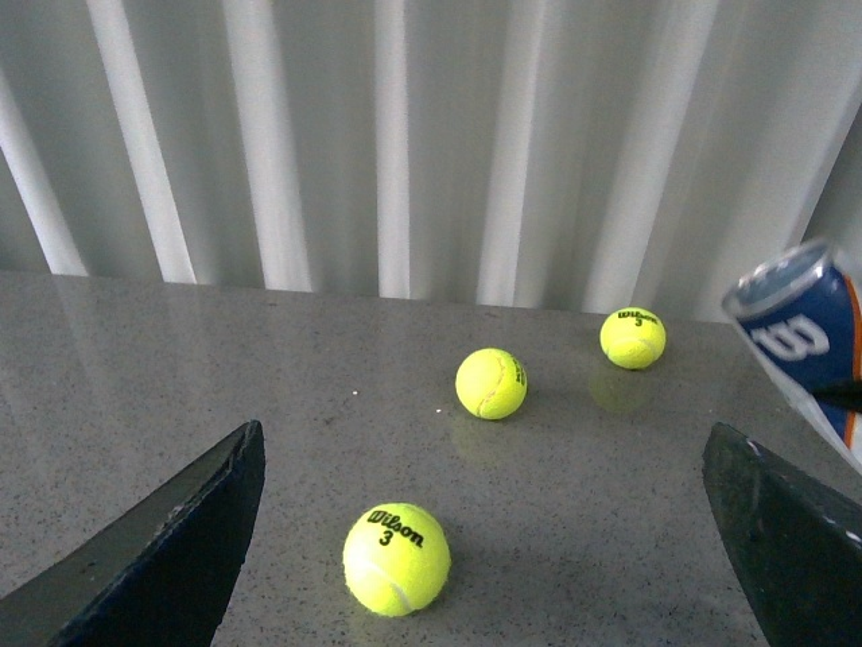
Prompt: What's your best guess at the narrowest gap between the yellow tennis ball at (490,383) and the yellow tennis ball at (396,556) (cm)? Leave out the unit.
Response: 16

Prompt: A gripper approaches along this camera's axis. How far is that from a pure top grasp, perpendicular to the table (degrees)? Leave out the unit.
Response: 60

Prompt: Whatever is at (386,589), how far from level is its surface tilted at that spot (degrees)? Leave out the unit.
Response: 71

